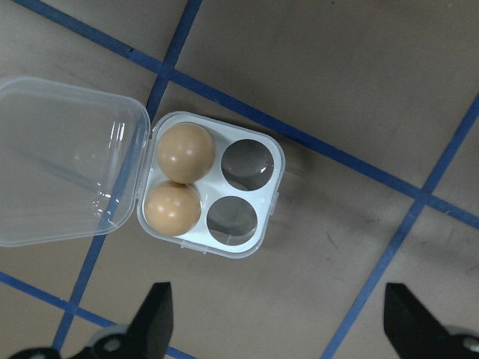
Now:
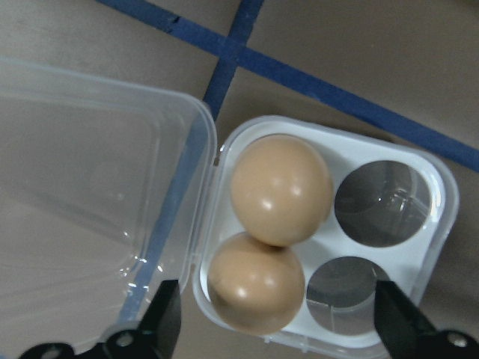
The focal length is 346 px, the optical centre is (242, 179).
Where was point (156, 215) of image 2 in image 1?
[116, 173]
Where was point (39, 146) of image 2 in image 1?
[40, 126]
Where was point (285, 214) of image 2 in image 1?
[184, 164]
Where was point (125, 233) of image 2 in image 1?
[97, 183]
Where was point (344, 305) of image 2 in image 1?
[236, 232]
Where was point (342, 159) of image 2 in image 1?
[224, 138]
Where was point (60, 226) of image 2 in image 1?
[52, 180]
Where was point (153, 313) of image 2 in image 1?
on the gripper
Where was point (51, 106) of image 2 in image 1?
[49, 100]
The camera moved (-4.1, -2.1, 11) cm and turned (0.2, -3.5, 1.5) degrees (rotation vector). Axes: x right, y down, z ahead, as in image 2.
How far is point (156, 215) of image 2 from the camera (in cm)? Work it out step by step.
Same point in image 1: (116, 173)
Lens distortion: small
Without the rotation = (116, 173) rotated by (-0.2, 3.5, -1.5) degrees = (139, 177)
Shift in y = 177 - 215 = -38 px
Pixels from centre = 177 - 179 = -2 px
Depth = (focal length * move down - pixels from centre * move ahead) / shift = (346 * (-2.1) - (-2) * 11) / (-38) = (-726.6 - (-22)) / (-38) = -704.6 / (-38) = 18.5 cm
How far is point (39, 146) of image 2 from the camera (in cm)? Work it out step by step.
Same point in image 1: (40, 126)
Lens distortion: small
Without the rotation = (40, 126) rotated by (-0.2, 3.5, -1.5) degrees = (66, 134)
Shift in x = 66 - 39 = 27 px
Pixels from centre = 66 - 242 = -176 px
Depth = (focal length * move right - pixels from centre * move ahead) / shift = (346 * (-4.1) - (-176) * 11) / 27 = (-1418.6 - (-1936)) / 27 = 517.4 / 27 = 19.2 cm
